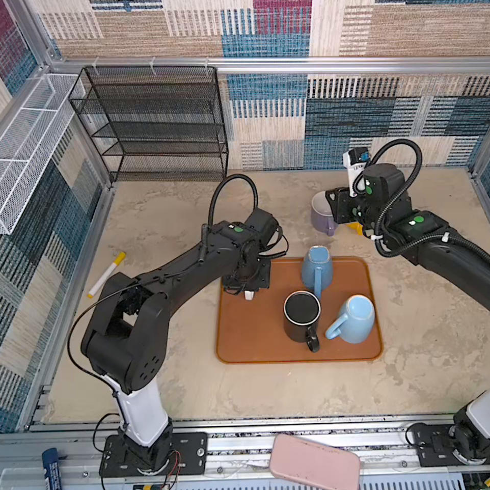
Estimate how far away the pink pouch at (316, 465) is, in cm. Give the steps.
Edges: (271, 452), (362, 478)
Actual size ≈ 17.2 cm
Size in the image = √((362 − 271)² + (478 − 452)²) = 95 px
Focal length ≈ 390 px
Distance = focal length × actual size / size in the image = 390 × 17.2 / 95 = 70.6 cm
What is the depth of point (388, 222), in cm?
65.0
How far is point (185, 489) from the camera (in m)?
0.72
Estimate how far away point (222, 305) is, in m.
0.94
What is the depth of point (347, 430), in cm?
78.9
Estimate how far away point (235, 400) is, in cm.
81.5
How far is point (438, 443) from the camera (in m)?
0.75
